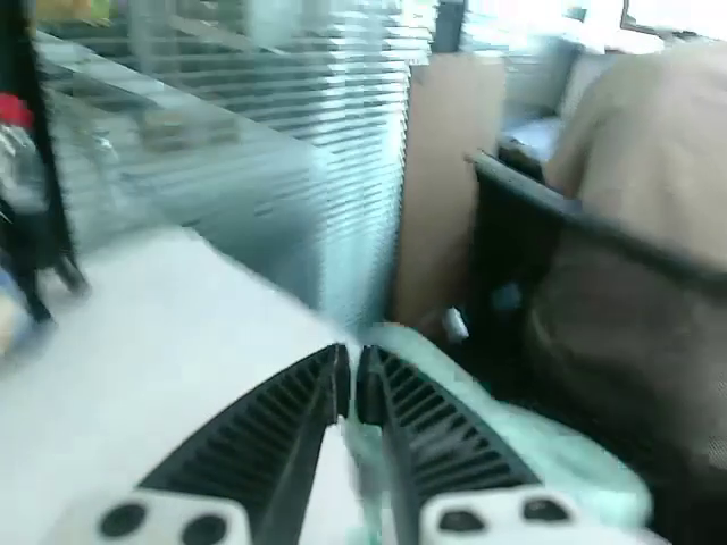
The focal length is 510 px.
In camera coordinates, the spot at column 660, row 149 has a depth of 623 mm.
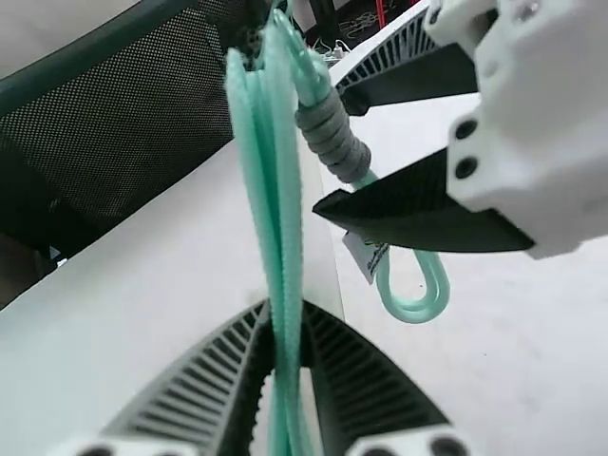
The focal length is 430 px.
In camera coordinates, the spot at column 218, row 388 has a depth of 98 mm.
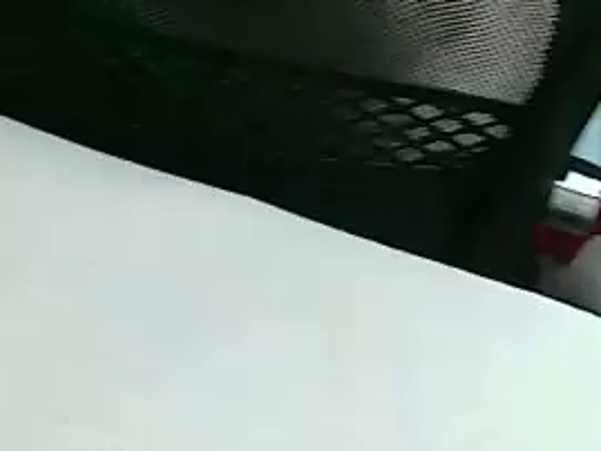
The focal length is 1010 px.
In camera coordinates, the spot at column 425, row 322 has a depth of 394 mm.
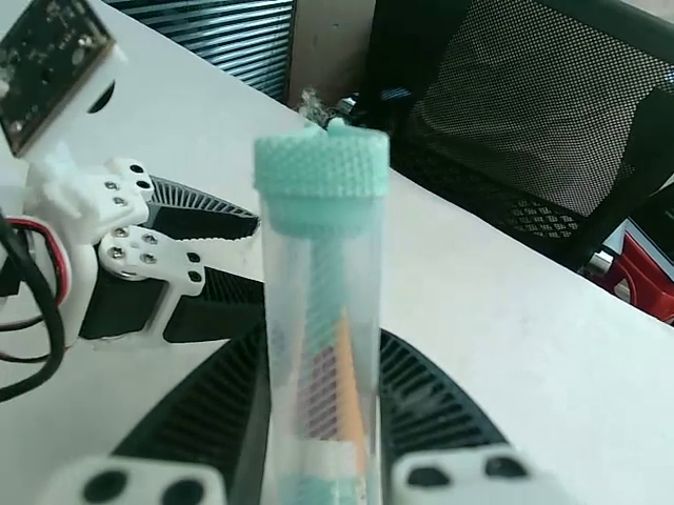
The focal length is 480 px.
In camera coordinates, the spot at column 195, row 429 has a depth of 86 mm.
